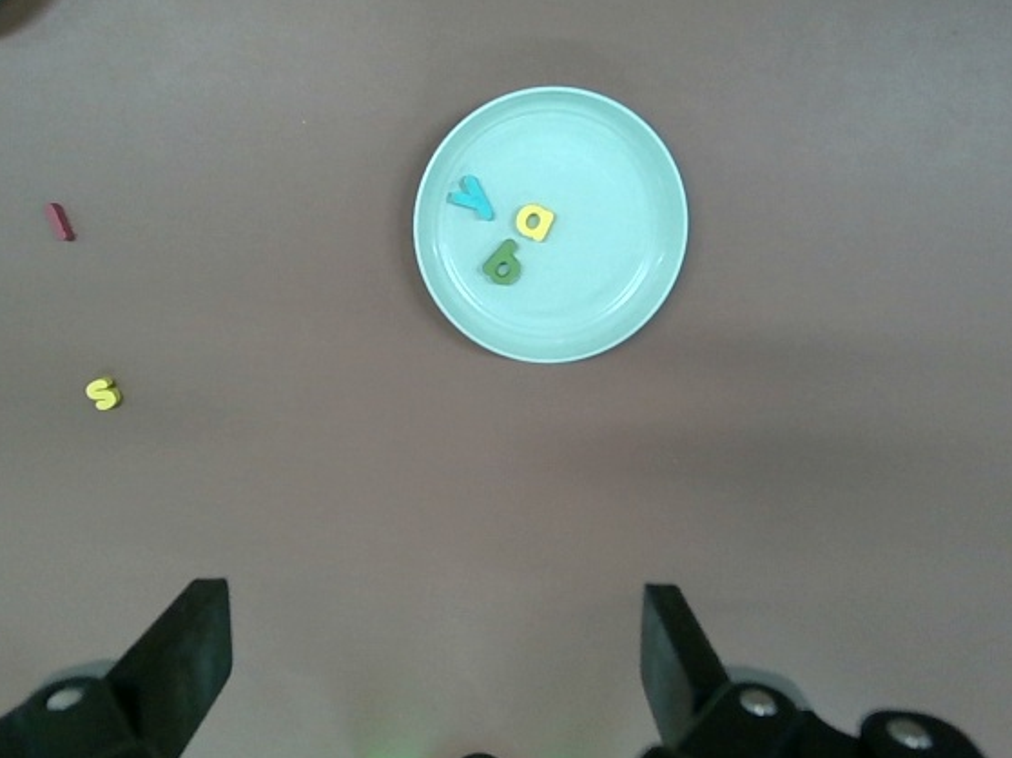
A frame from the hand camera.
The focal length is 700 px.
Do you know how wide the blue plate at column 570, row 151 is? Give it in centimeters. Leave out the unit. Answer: 19.6
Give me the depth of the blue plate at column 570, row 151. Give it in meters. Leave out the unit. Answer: 0.512
